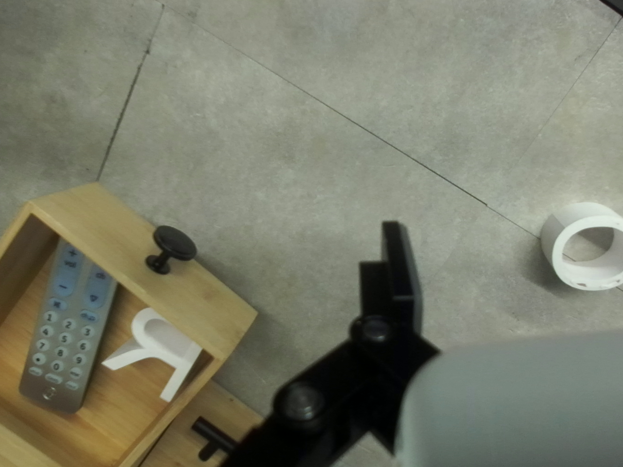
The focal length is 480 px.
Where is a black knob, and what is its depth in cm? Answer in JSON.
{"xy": [174, 243], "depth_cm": 32.6}
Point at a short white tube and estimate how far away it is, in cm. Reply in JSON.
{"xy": [609, 278], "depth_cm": 39.6}
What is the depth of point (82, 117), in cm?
41.8
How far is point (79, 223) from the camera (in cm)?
30.7
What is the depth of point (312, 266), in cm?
43.6
